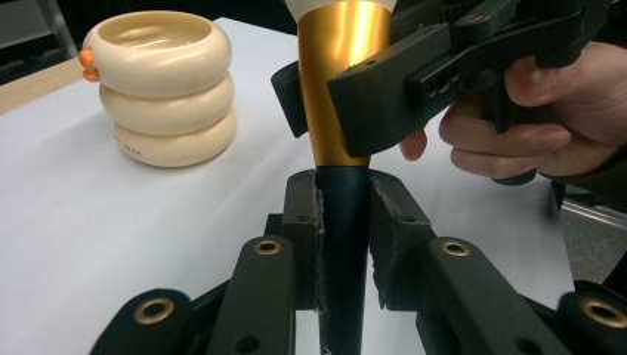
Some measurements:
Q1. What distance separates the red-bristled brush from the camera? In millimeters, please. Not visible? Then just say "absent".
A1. absent

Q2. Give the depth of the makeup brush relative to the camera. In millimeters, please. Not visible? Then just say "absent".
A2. 86 mm

